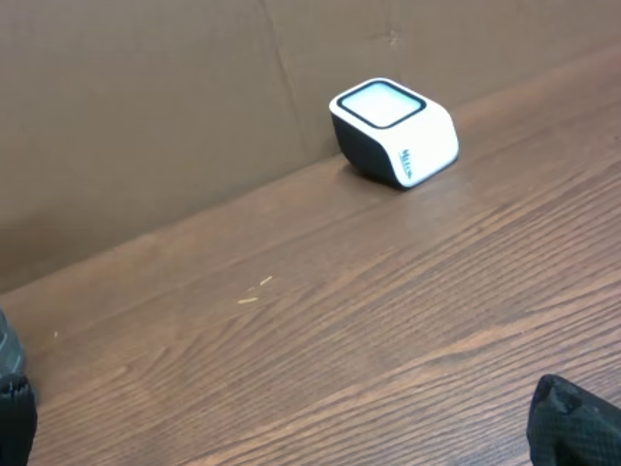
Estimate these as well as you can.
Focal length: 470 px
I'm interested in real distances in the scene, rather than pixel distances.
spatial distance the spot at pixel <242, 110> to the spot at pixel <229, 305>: 28.1 cm
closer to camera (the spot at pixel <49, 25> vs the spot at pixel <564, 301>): The spot at pixel <564, 301>
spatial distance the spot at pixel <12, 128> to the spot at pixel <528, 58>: 68.0 cm
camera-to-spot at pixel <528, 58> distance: 66.7 cm
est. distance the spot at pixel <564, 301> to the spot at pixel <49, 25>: 56.1 cm
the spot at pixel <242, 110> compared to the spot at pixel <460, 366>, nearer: The spot at pixel <460, 366>
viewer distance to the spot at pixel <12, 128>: 52.9 cm
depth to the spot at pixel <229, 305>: 42.2 cm
